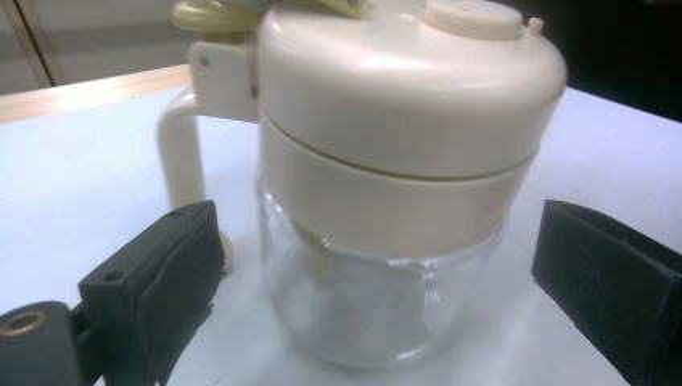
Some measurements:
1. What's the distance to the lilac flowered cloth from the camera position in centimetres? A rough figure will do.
I can't find the lilac flowered cloth in this picture.
2. How far away from the viewer does the spot at pixel (34, 288) sit in centimetres? A rough figure will do.
about 14 cm
